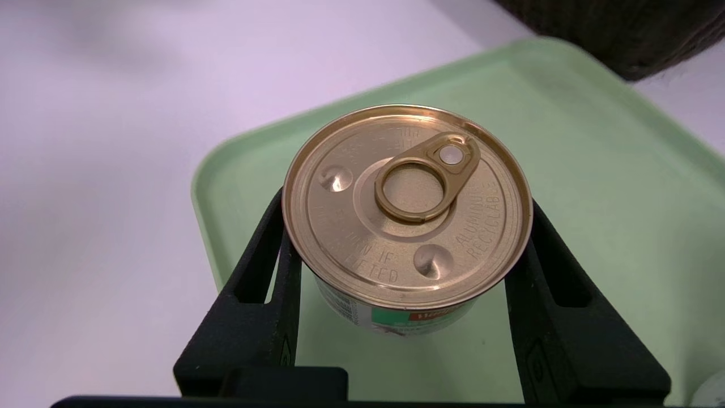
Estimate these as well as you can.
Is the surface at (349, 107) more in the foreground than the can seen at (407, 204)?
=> no
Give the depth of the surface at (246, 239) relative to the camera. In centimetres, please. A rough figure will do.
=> Looks like 19 cm.
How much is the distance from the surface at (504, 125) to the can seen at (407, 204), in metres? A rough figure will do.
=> 0.16 m
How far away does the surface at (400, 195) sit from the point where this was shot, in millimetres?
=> Around 99 mm.
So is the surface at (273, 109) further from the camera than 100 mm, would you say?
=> yes
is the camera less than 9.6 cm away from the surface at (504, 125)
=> no
